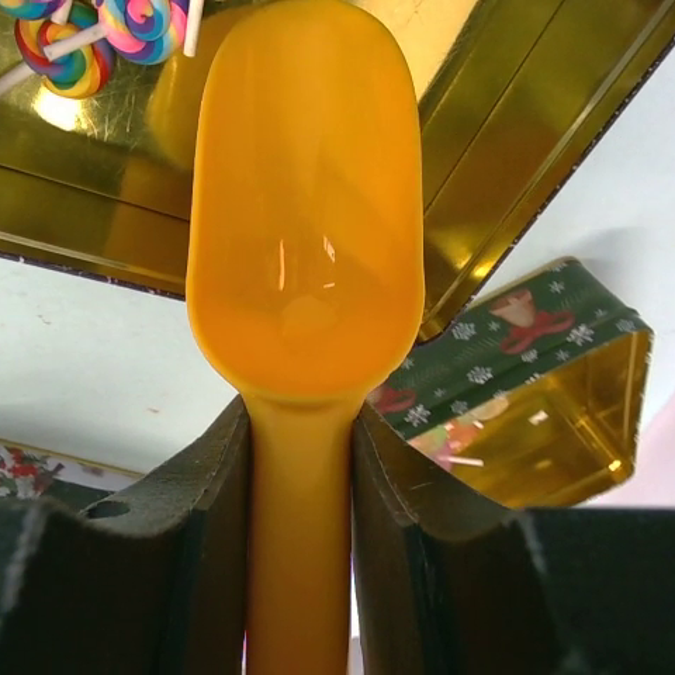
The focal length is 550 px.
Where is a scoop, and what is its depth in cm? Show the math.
Pixel: (307, 277)
Edges: (196, 337), (414, 337)
Apparent span = 414 − 196 = 218 px
Actual span ≈ 5.0 cm
Depth = focal length × actual span / apparent span = 550 × 5.0 / 218 = 12.6 cm
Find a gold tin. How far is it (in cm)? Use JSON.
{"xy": [72, 186], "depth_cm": 17.0}
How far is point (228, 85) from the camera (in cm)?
14.0
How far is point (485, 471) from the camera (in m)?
0.389
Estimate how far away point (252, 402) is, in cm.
12.3
